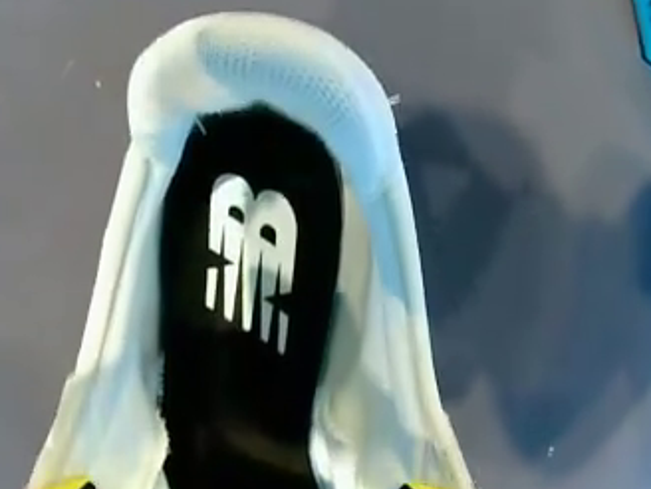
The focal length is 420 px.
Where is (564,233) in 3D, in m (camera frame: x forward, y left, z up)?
(0.186, -0.120, 0.012)

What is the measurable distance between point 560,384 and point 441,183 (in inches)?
4.79

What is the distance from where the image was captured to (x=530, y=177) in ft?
0.60

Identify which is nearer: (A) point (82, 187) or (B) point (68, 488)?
(B) point (68, 488)

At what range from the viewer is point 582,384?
0.628ft

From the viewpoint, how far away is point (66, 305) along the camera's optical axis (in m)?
0.17

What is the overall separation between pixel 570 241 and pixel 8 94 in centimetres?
29.2

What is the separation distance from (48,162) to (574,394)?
295mm

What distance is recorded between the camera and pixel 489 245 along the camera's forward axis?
183 mm

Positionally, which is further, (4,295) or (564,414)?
(564,414)

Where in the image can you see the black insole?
(241, 384)

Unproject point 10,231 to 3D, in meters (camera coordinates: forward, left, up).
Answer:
(0.166, 0.153, 0.015)

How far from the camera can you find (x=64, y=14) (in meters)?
0.16

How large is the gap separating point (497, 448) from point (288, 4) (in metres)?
0.24

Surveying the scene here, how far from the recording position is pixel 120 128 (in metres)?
0.17

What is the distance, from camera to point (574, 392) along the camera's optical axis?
0.627 ft

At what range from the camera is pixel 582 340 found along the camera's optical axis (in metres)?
0.19

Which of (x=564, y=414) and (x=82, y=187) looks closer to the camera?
(x=82, y=187)
